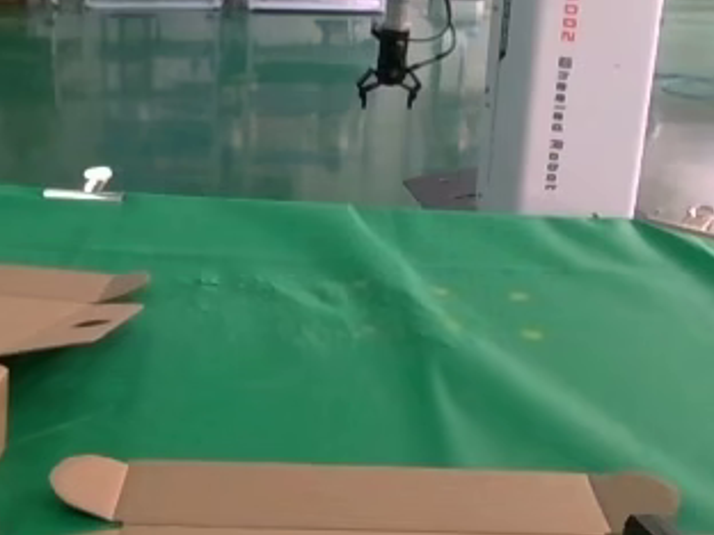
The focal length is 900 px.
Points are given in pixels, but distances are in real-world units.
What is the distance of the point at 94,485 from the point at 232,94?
351.7 cm

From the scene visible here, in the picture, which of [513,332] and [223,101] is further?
[223,101]

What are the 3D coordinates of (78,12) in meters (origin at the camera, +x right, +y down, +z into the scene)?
(-1.718, -1.575, 5.301)

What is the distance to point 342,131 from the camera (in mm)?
3444

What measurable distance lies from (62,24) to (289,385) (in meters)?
4.991

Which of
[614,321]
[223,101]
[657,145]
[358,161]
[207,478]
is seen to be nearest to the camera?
[207,478]

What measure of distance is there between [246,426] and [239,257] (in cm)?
22.6

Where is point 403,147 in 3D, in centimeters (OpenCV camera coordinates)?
(17.0, -44.6, 330.8)

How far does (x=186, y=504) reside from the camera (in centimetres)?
45.2

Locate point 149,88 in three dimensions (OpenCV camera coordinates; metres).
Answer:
(-0.925, -0.802, 3.897)

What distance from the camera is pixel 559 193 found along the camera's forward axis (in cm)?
171.4

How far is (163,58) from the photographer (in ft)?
14.383

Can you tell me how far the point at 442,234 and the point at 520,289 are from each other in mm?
112

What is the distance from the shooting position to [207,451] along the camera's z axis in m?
0.495

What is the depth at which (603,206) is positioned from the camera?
1737mm

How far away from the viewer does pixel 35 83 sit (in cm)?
384.8

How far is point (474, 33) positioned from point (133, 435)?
15.793 ft

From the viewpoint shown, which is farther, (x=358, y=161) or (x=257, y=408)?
(x=358, y=161)

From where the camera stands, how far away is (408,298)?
67.3cm

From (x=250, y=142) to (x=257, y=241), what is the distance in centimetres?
258.2

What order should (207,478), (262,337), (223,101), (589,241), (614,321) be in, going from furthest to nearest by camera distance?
1. (223,101)
2. (589,241)
3. (614,321)
4. (262,337)
5. (207,478)

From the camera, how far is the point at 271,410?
0.534 meters

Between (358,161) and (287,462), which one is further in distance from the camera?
(358,161)
